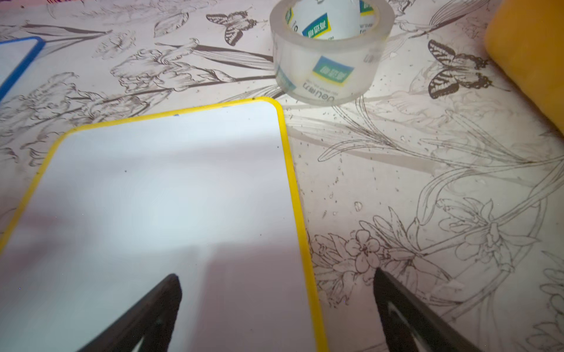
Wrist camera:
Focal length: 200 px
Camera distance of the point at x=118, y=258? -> 13.1 cm
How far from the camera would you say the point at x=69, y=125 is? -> 19.9 cm
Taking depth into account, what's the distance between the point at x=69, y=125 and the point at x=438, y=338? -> 30.6 cm
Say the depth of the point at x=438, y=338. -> 6.0 cm
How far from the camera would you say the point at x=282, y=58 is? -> 17.4 cm
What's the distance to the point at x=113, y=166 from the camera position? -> 17.0 cm
